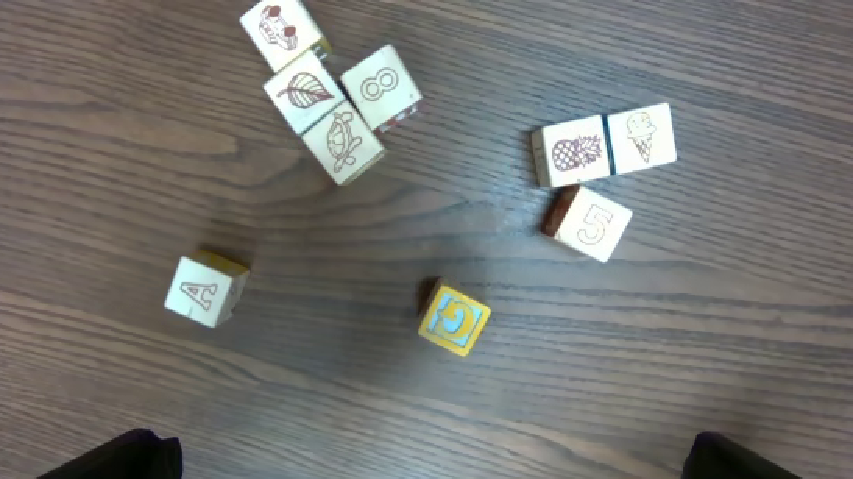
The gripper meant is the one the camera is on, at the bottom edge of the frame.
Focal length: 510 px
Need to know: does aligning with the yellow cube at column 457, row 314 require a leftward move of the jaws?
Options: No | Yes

No

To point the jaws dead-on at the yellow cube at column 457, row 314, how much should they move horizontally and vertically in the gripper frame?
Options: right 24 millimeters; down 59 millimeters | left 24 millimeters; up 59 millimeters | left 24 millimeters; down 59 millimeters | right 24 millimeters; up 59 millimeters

right 24 millimeters; down 59 millimeters

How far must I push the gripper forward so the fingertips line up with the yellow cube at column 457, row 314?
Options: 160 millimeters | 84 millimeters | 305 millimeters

160 millimeters

